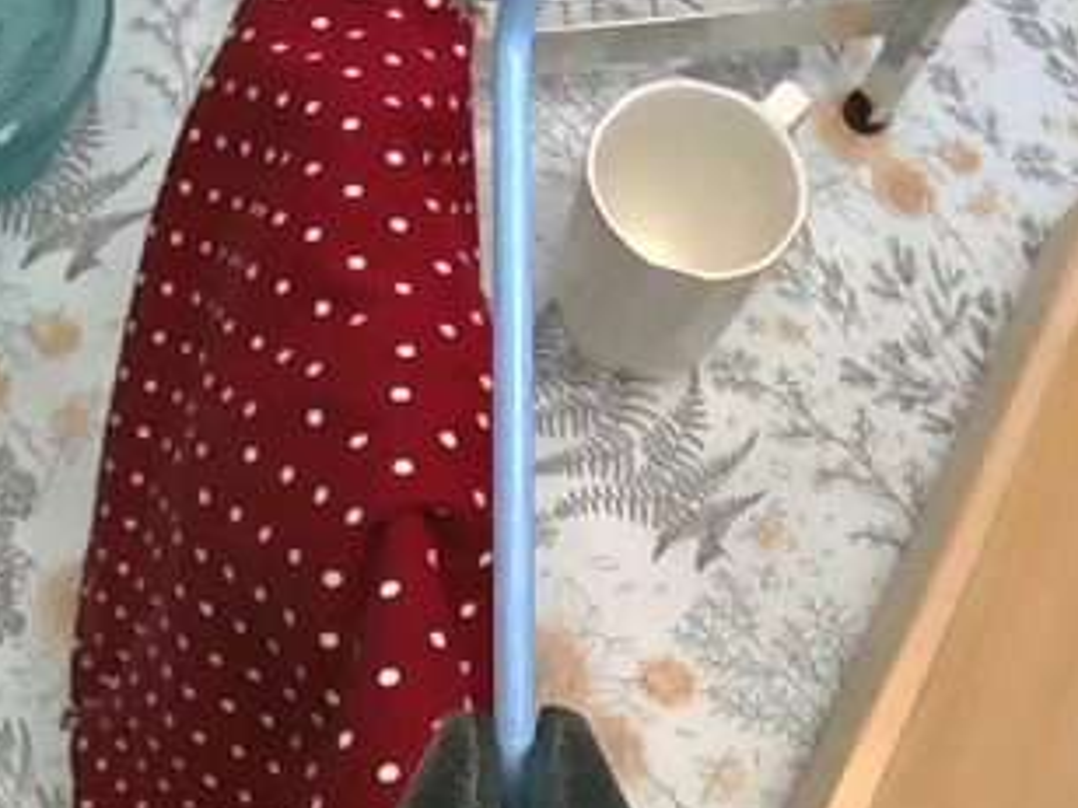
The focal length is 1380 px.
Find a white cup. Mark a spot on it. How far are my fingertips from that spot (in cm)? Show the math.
Where the fingertips would meet: pixel (523, 742), depth ≈ 14.9 cm
White cup: pixel (694, 180), depth ≈ 53.2 cm
Forward = object depth - fingertip depth = 53.2 - 14.9 = 38.3 cm
Right of the fingertips ≈ 6.3 cm
Down from the fingertips ≈ -16.8 cm
Total distance = sqrt(forward^2 + right^2 + down^2) = sqrt(38.3^2 + 6.3^2 + (-16.8)^2) = 42.3 cm
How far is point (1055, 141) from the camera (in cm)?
67.5
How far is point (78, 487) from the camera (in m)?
0.538
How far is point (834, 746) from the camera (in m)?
0.534
